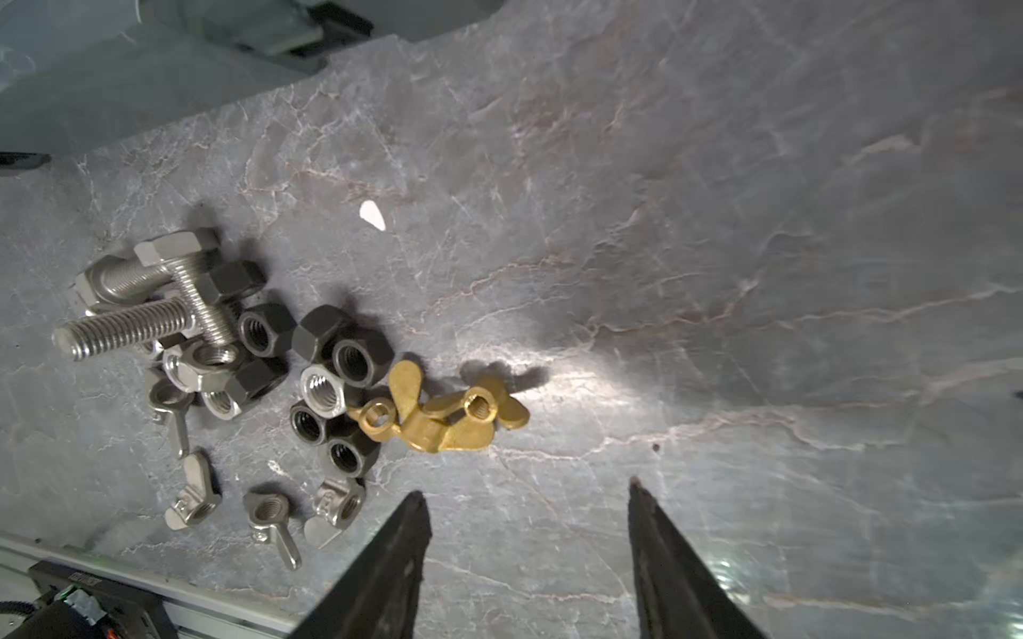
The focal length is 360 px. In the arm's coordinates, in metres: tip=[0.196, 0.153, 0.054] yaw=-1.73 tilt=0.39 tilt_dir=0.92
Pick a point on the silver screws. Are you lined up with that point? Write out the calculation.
Silver screws: pixel (139, 326)
Where the gripper would land: (563, 413)
Gap right in the picture ≈ -0.181 m
Gap up in the picture ≈ 0.023 m
Picture right, in the arm's axes = (cos(yaw), sin(yaw)) = (cos(-1.73), sin(-1.73)) = (-0.159, -0.987)
Picture up, in the arm's axes = (-sin(yaw), cos(yaw)) = (0.987, -0.159)
Move = gap right × picture right + gap up × picture up = -0.181 × (-0.159, -0.987) + 0.023 × (0.987, -0.159) = (0.051, 0.175) m
New position = tip + move = (0.196, 0.153) + (0.051, 0.175) = (0.247, 0.328) m
Length of the move = √(0.051² + 0.175²) = 0.182 m
Lined up (within 0.02 m)? 0.182 ≥ 0.02, so no
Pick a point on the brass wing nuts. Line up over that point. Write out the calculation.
Brass wing nuts: pixel (437, 414)
Where the gripper would land: (563, 413)
Gap right in the picture ≈ -0.045 m
Gap up in the picture ≈ -0.001 m
Picture right, in the arm's axes = (cos(yaw), sin(yaw)) = (cos(-1.73), sin(-1.73)) = (-0.159, -0.987)
Picture up, in the arm's axes = (-sin(yaw), cos(yaw)) = (0.987, -0.159)
Move = gap right × picture right + gap up × picture up = -0.045 × (-0.159, -0.987) + (-0.001) × (0.987, -0.159) = (0.006, 0.045) m
New position = tip + move = (0.196, 0.153) + (0.006, 0.045) = (0.202, 0.198) m
Length of the move = √(0.006² + 0.045²) = 0.045 m
Lined up already (within 0.02 m)? 0.045 ≥ 0.02, so no
